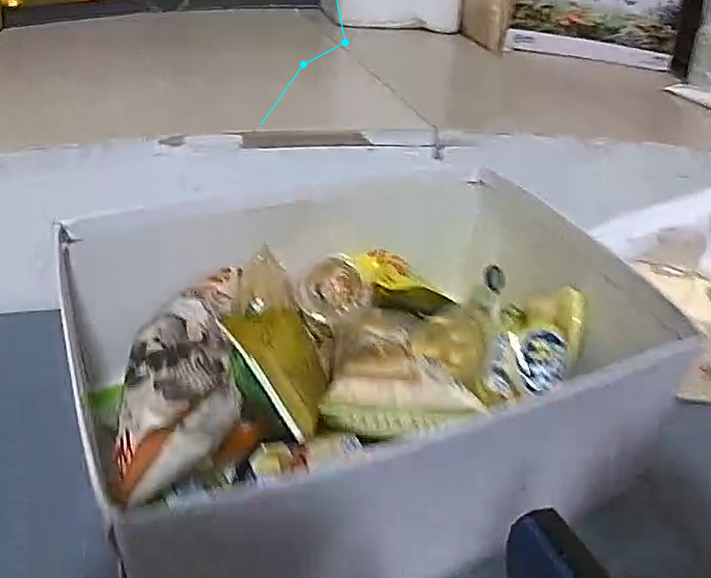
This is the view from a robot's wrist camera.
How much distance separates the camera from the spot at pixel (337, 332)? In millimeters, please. Its depth is about 335 mm.
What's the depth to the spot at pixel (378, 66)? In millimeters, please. 605 mm from the camera.
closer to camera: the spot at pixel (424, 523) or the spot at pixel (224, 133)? Looks like the spot at pixel (424, 523).
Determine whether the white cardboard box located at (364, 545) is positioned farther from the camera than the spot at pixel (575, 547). Yep.
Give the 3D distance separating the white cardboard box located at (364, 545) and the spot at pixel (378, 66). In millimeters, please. Roughly 487 mm.
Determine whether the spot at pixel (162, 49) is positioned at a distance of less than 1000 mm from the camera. Yep.
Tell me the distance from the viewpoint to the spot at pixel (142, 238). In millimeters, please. The spot at pixel (142, 238) sits about 344 mm away.
